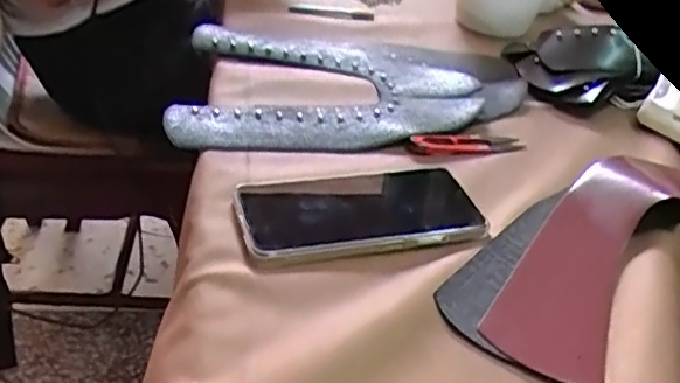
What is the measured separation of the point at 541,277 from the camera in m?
0.431

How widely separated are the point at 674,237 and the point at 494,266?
152 millimetres

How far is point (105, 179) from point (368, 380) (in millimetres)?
664

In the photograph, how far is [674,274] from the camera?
44.8cm

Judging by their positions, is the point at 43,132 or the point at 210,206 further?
the point at 43,132

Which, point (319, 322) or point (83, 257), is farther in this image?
point (83, 257)

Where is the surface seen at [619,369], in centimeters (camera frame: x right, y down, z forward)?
(15.6, 9.9, 37.0)

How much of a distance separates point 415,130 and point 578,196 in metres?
0.144

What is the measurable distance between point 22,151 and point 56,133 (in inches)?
2.29

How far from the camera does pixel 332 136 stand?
0.550 meters

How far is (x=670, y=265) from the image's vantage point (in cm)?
45.5

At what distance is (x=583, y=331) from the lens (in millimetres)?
397

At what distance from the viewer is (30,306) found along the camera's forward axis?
3.574ft

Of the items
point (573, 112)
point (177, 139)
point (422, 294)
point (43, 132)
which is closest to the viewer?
point (422, 294)

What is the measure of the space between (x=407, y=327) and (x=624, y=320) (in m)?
0.138

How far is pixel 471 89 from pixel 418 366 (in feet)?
1.144

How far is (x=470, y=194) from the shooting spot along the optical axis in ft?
1.626

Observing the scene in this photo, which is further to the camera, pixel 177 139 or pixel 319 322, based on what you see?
pixel 177 139

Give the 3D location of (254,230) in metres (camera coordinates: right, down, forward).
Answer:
(-0.056, 0.026, 0.436)

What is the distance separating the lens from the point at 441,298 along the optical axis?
397 millimetres

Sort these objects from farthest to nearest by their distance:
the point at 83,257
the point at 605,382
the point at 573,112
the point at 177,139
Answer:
the point at 83,257 → the point at 573,112 → the point at 177,139 → the point at 605,382

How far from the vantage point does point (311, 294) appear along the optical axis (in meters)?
0.390

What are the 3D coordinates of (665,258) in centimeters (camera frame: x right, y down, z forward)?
(22.5, 4.7, 45.9)
